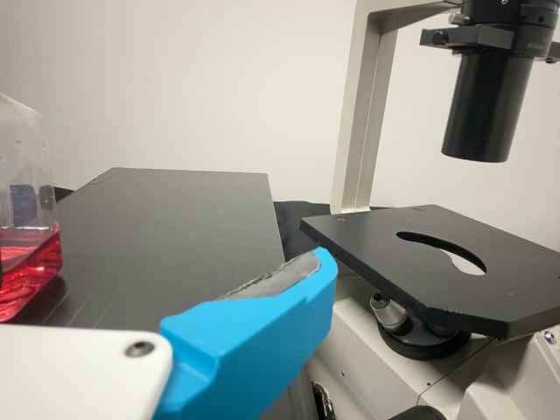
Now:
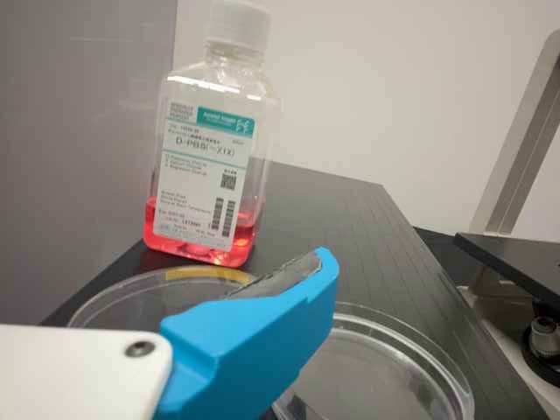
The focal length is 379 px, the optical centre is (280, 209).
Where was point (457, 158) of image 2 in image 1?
hidden
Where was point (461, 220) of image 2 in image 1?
hidden
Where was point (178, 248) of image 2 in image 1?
out of view
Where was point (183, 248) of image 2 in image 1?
out of view
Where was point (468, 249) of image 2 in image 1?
[312, 234]
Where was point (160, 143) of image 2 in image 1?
out of view
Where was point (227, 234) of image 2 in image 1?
out of view
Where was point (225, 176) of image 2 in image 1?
out of view
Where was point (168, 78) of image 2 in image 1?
out of view
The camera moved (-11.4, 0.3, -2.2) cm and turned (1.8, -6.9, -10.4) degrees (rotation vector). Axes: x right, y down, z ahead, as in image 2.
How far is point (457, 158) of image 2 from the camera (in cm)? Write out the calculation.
Same point in image 1: hidden, so can't triangulate
Estimated depth ≈ 100.5 cm
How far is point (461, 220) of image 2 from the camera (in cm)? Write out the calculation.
Same point in image 1: hidden, so can't triangulate
Estimated depth ≈ 104.8 cm
